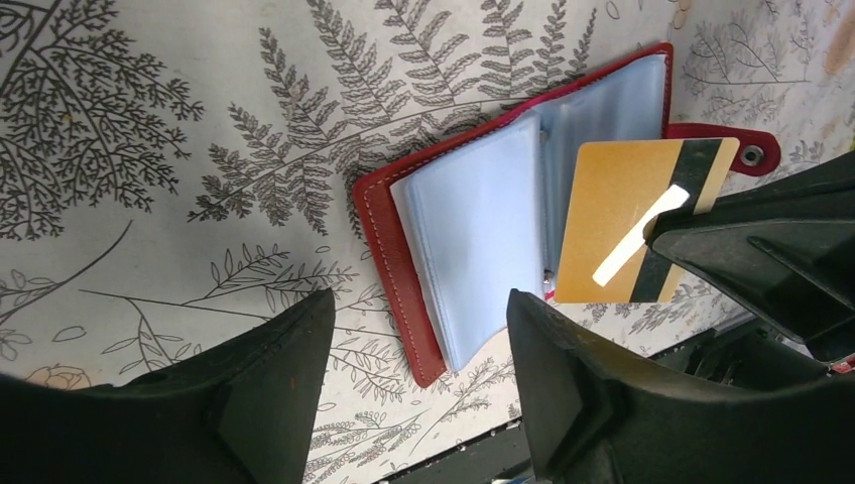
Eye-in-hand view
To line up with the thin tan credit card at pixel (x=639, y=178), the gripper must shift right.
The card holder at pixel (x=453, y=252) lies ahead of the gripper tips, along the gripper axis, by 2.0 centimetres.
The forward distance from the fingertips along the gripper's pointing direction to the red cover at pixel (x=372, y=197) is 2.0 centimetres.
Along the tool axis, the thin tan credit card at pixel (x=639, y=178) sits beyond the tool tip by 4.0 centimetres.
Measured left/right from the fingertips, the card holder at pixel (x=453, y=252) sits 1.1 centimetres right.
Measured against the claw, the red cover at pixel (x=372, y=197) lies left.
